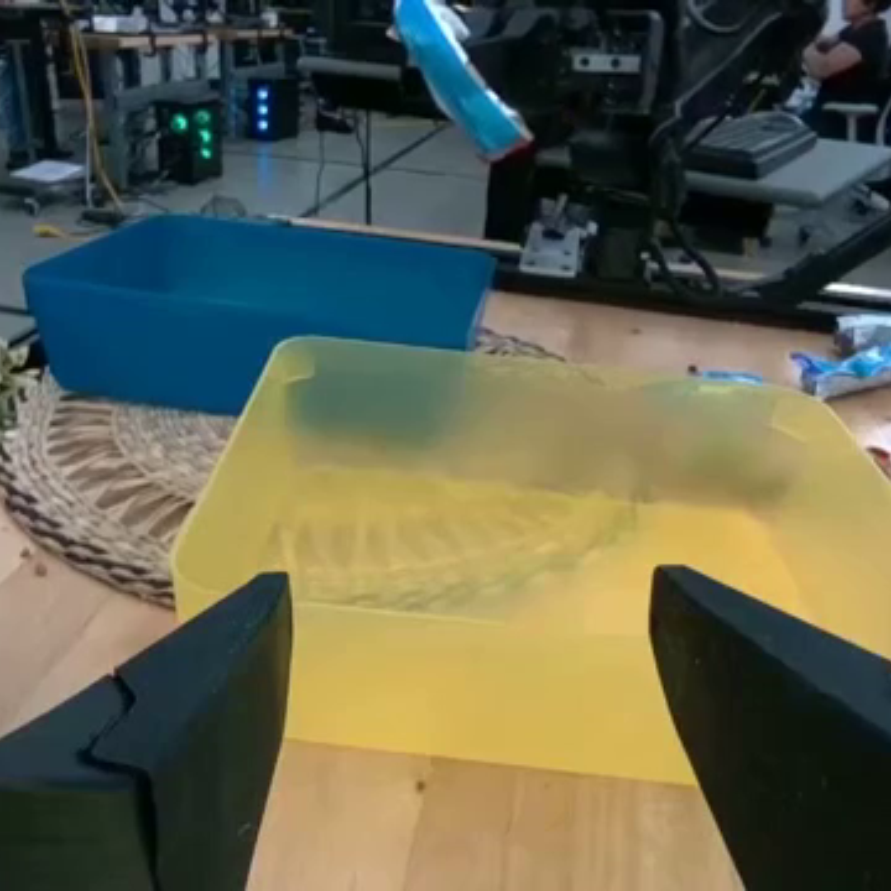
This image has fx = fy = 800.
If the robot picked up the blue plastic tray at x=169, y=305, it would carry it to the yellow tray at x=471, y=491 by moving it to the right in the frame.
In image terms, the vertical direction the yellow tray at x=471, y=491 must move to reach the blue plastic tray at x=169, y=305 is up.
